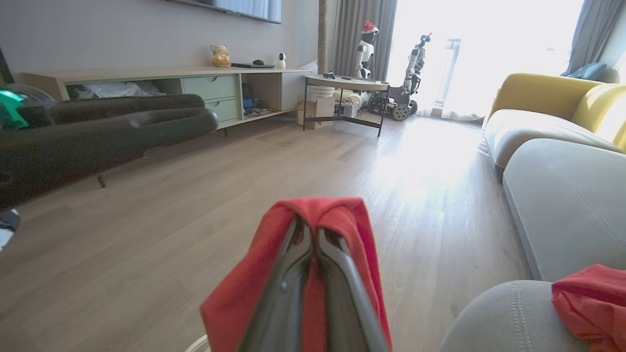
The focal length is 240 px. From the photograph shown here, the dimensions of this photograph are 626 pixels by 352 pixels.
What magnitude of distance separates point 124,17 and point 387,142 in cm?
203.9

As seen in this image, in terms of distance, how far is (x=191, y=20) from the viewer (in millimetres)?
1700

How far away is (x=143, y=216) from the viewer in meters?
1.019

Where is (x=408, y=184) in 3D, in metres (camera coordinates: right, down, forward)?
(0.570, 0.048, 1.439)

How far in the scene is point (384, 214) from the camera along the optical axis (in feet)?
3.698

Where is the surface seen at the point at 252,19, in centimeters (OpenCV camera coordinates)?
(-52.6, -140.1, 215.4)

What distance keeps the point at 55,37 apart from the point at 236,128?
4.234ft

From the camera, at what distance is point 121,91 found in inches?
46.99

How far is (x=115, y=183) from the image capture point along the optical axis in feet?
4.111

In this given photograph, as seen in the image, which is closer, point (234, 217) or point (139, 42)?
point (234, 217)

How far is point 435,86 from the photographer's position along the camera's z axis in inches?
131.93

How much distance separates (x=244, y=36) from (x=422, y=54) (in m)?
2.023

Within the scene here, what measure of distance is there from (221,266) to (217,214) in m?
0.311

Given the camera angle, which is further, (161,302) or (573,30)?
(573,30)

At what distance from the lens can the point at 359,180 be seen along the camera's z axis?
144.0cm

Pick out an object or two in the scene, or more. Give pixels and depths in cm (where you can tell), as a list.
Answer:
- side table (342,83): 199.7 cm
- low cabinet (206,92)
- cloth (244,294)

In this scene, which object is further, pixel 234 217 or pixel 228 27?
pixel 228 27

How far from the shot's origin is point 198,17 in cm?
173.7
